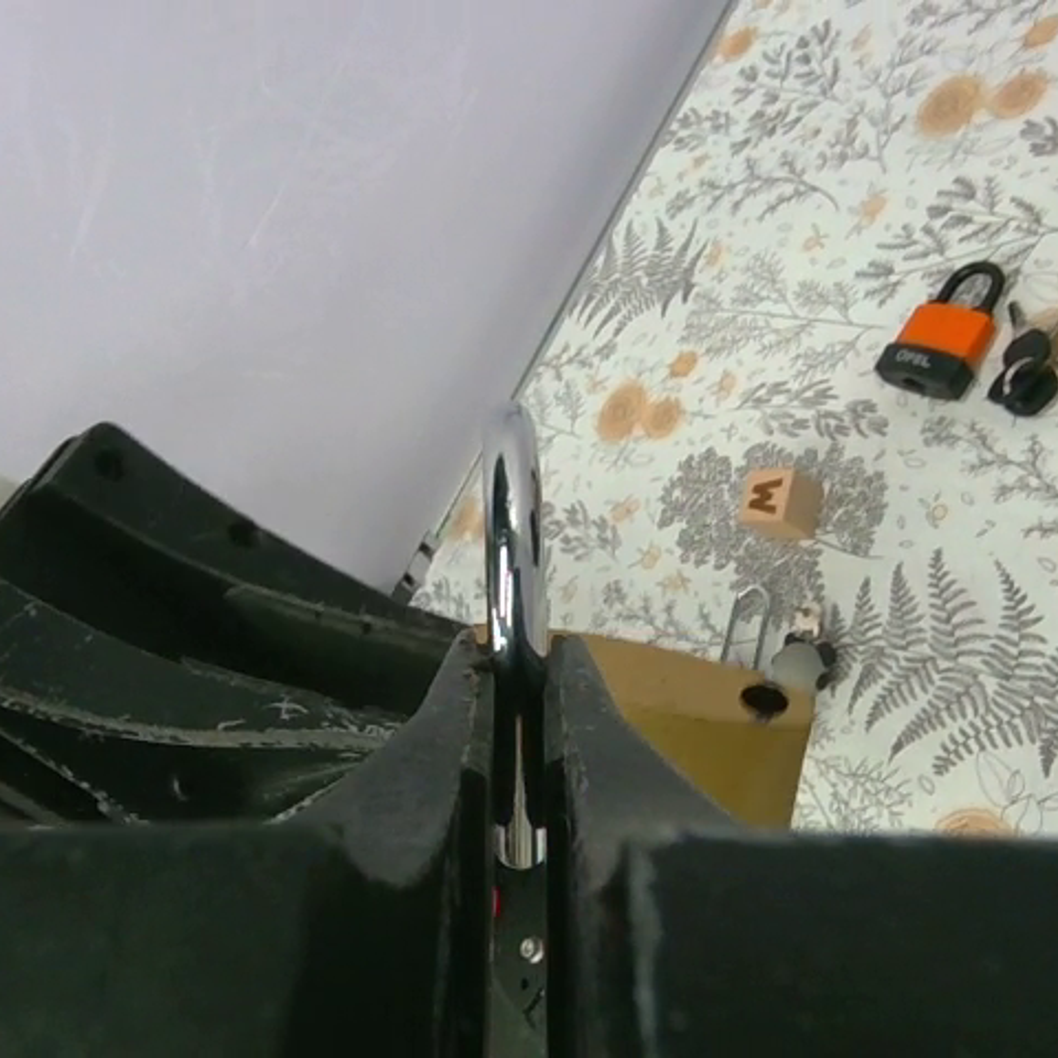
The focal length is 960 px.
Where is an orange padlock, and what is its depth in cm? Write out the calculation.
Position in the image: (929, 362)
Opposite edges: (915, 310), (987, 348)
Apparent span = sqrt((987 - 915)^2 + (348 - 310)^2) = 81 px
Actual span ≈ 4.0 cm
Distance = focal length * actual span / apparent span = 960 * 4.0 / 81 = 47.4 cm
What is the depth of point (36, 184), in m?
0.62
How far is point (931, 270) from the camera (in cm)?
50.9
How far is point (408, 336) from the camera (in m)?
0.79
